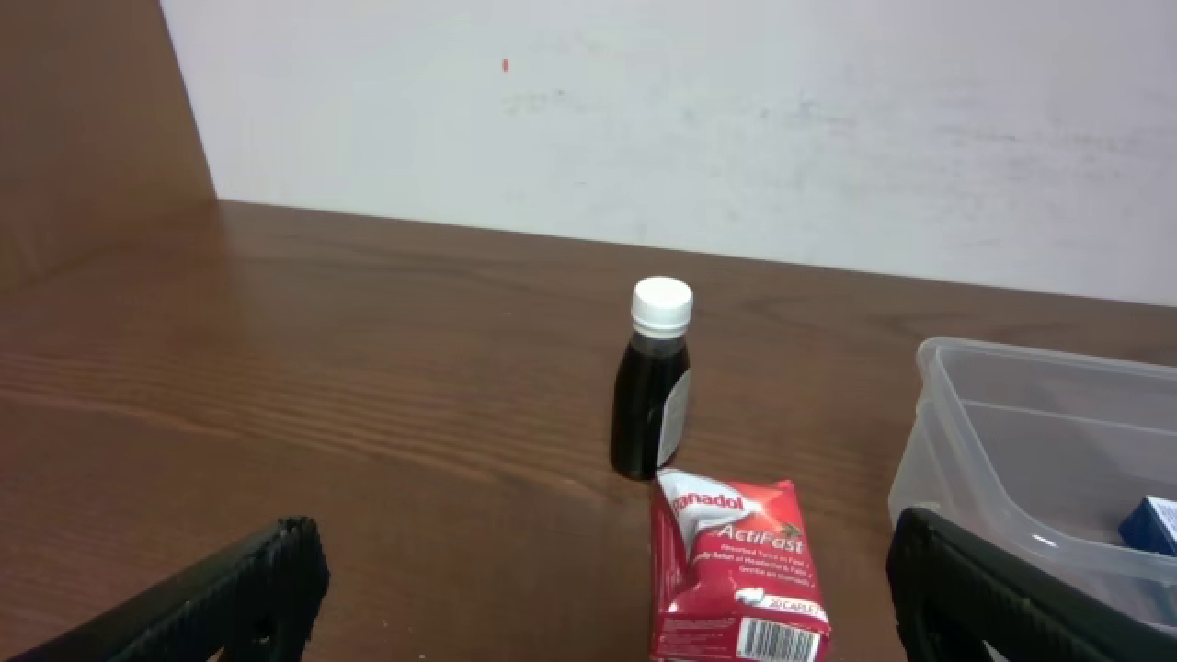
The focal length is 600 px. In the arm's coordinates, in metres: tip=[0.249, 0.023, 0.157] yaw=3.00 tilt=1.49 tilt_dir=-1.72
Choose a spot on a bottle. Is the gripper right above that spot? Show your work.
Bottle: at (651, 388)
Spot straight below the gripper: below the picture
Offset right in the picture ≈ 0.038 m
Offset up in the picture ≈ 0.187 m
Picture right, in the arm's axes = (cos(yaw), sin(yaw)) = (cos(3.00), sin(3.00)) = (-0.990, 0.141)
Picture up, in the arm's axes = (-sin(yaw), cos(yaw)) = (-0.141, -0.990)
Move = offset right × picture right + offset up × picture up = 0.038 × (-0.990, 0.141) + 0.187 × (-0.141, -0.990) = (-0.064, -0.180) m
Target = tip + move = (0.249, 0.023) + (-0.064, -0.180) = (0.185, -0.157) m
Distance to move = √((-0.064)² + (-0.180)²) = 0.191 m
Lined up (within 0.02 m)? 0.191 ≥ 0.02, so no
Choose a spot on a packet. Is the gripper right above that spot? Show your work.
Packet: at (738, 596)
Spot straight below the gripper: below the picture
Offset right in the picture ≈ 0.068 m
Offset up in the picture ≈ 0.085 m
Picture right, in the arm's axes = (cos(yaw), sin(yaw)) = (cos(3.00), sin(3.00)) = (-0.990, 0.141)
Picture up, in the arm's axes = (-sin(yaw), cos(yaw)) = (-0.141, -0.990)
Move = offset right × picture right + offset up × picture up = 0.068 × (-0.990, 0.141) + 0.085 × (-0.141, -0.990) = (-0.079, -0.075) m
Target = tip + move = (0.249, 0.023) + (-0.079, -0.075) = (0.170, -0.052) m
Distance to move = √((-0.079)² + (-0.075)²) = 0.109 m
Lined up (within 0.02 m)? 0.109 ≥ 0.02, so no
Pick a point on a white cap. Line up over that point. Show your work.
White cap: at (664, 296)
Spot straight below the gripper: below the picture
Offset right in the picture ≈ 0.040 m
Offset up in the picture ≈ 0.197 m
Picture right, in the arm's axes = (cos(yaw), sin(yaw)) = (cos(3.00), sin(3.00)) = (-0.990, 0.141)
Picture up, in the arm's axes = (-sin(yaw), cos(yaw)) = (-0.141, -0.990)
Move = offset right × picture right + offset up × picture up = 0.040 × (-0.990, 0.141) + 0.197 × (-0.141, -0.990) = (-0.067, -0.189) m
Target = tip + move = (0.249, 0.023) + (-0.067, -0.189) = (0.182, -0.166) m
Distance to move = √((-0.067)² + (-0.189)²) = 0.201 m
Lined up already (within 0.02 m)? 0.201 ≥ 0.02, so no
